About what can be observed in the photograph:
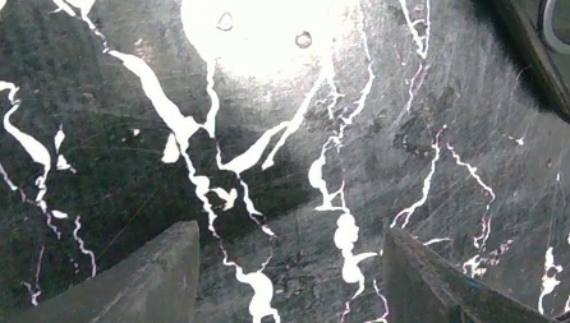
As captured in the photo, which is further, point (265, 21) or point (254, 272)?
point (254, 272)

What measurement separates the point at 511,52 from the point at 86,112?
0.132 metres

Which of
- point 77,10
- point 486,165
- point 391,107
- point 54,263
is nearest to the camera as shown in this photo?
point 77,10

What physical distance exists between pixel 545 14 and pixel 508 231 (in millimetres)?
98

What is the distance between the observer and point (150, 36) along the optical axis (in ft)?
0.431

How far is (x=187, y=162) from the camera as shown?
148mm

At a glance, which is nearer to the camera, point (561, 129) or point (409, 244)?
point (409, 244)

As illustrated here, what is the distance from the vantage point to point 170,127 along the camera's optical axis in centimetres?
14.2

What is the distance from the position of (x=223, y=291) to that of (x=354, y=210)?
0.049 m

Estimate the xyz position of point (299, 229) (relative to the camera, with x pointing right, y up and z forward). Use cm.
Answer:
(0.5, -2.1, 17.2)

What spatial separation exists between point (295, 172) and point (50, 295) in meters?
0.075

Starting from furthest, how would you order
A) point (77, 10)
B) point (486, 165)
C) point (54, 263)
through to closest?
1. point (486, 165)
2. point (54, 263)
3. point (77, 10)

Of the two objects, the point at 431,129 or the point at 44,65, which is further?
the point at 431,129

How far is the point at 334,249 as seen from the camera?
18.1cm

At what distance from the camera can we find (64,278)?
14.7 centimetres

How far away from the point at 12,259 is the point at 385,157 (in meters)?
0.109

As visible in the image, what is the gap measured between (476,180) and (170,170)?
0.360 feet

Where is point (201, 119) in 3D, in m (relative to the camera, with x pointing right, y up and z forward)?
(-0.022, 0.011, 0.145)

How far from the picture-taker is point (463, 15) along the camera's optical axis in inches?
6.49

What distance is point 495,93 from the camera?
183 mm

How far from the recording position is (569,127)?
20.4 cm

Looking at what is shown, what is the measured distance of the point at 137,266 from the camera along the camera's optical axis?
11.0 centimetres

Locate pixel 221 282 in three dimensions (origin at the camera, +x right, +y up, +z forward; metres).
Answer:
(-0.019, -0.037, 0.168)
